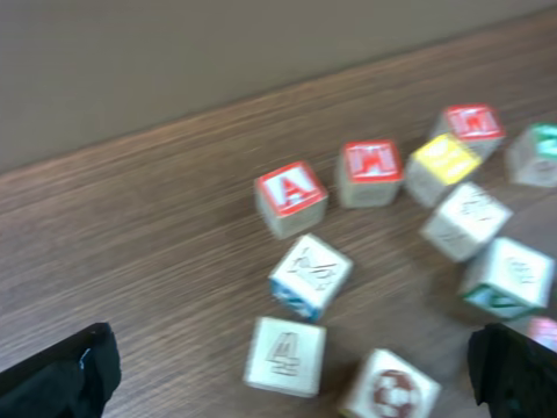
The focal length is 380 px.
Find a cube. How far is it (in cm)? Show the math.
Position in the image: (288, 347)
Edge pixels: (250, 350), (321, 363)
Span in pixels = √((321 − 250)² + (363 − 350)²) = 72 px
Physical span ≈ 3.3 cm
Distance from the camera = focal length × physical span / span in pixels = 380 × 3.3 / 72 = 17.4 cm
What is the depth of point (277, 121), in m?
0.281
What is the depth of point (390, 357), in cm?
17.3
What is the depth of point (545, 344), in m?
0.178
